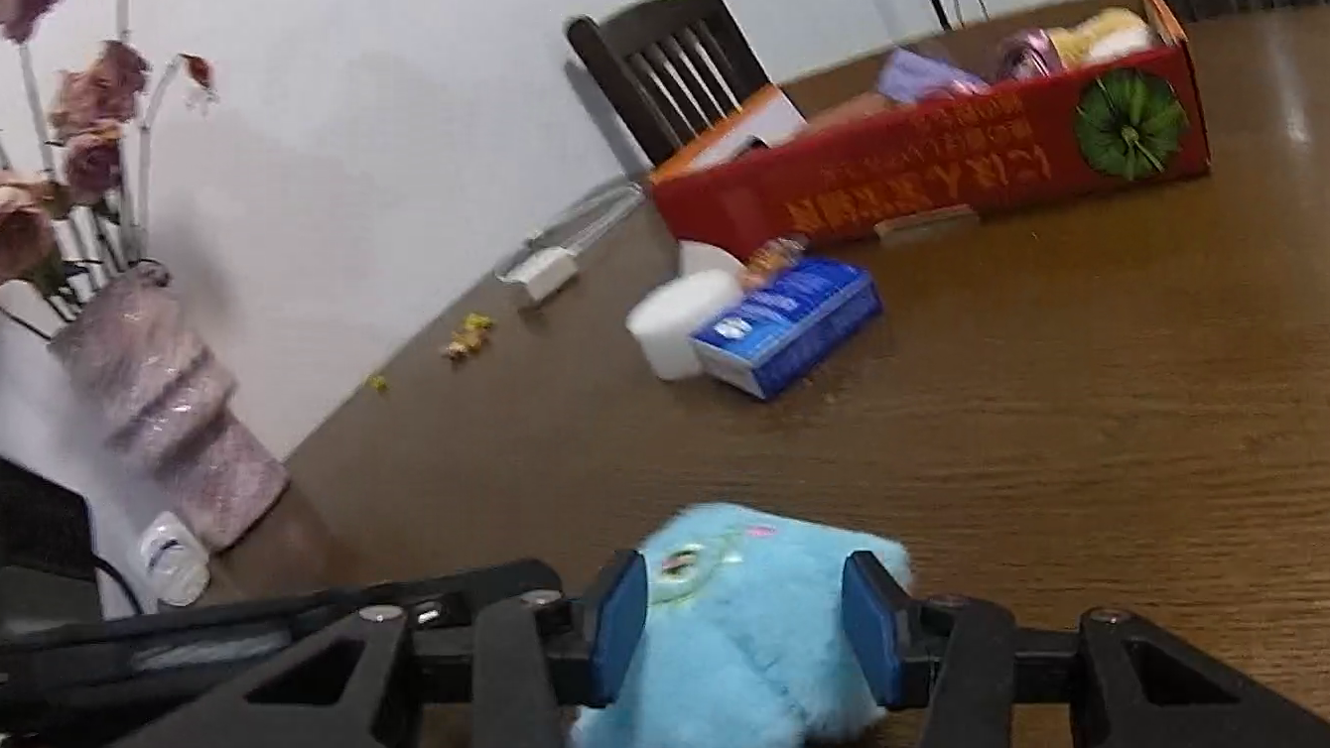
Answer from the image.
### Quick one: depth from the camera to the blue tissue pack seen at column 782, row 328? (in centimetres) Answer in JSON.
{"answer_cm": 31.0}

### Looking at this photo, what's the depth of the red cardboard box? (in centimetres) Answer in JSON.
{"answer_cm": 34.4}

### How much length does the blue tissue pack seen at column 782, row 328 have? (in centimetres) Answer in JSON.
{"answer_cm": 8.2}

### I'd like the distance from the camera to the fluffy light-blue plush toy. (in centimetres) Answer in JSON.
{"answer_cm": 12.7}

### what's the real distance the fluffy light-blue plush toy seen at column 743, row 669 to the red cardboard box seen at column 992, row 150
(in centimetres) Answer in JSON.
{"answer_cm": 30.5}

